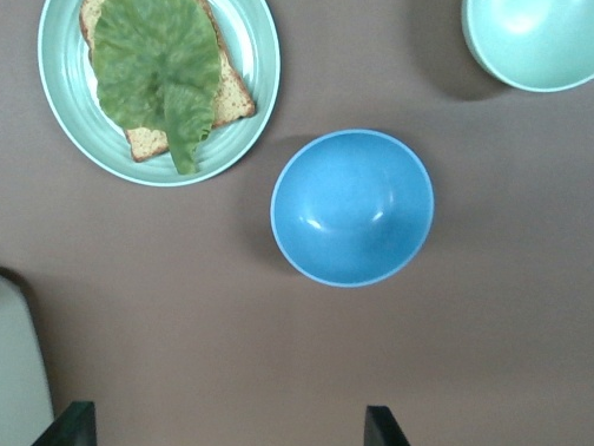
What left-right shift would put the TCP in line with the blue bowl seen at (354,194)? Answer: Something like 98 millimetres to the right.
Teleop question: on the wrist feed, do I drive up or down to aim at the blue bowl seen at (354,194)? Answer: Up, in the image.
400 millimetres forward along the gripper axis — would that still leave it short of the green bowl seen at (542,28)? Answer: no
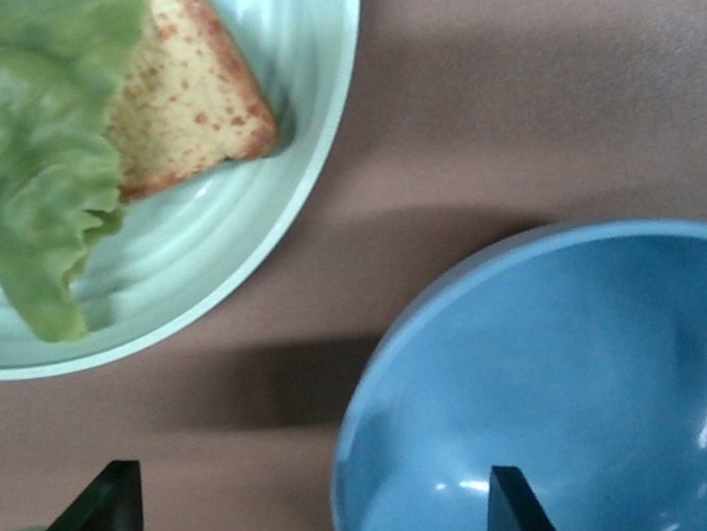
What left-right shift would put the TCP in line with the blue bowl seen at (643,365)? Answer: Something like 103 millimetres to the right.
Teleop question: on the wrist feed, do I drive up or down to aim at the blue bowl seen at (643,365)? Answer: Up, in the image.
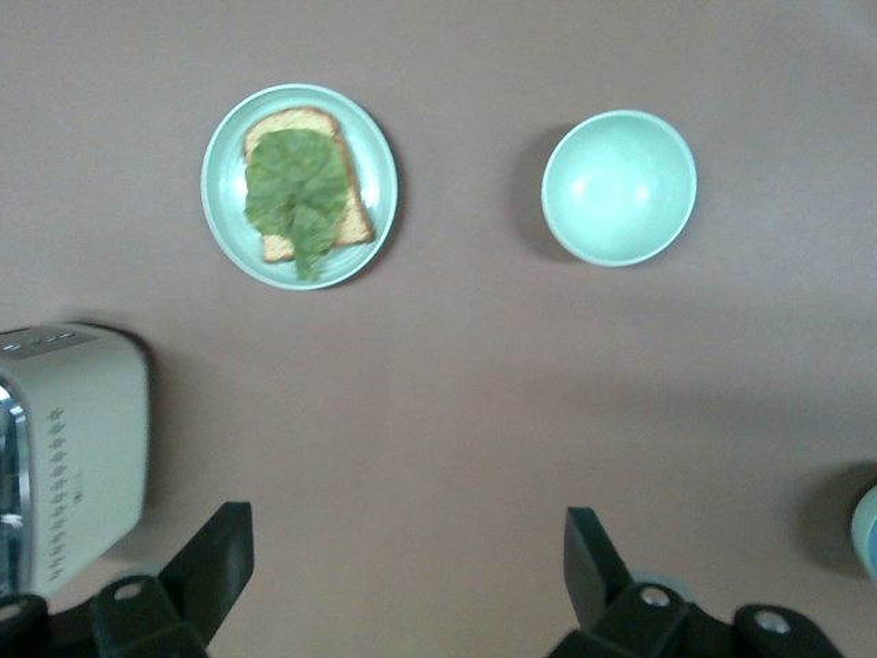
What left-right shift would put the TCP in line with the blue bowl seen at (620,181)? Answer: Something like 182 millimetres to the right.
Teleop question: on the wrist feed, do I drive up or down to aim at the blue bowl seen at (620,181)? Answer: Up, in the image.
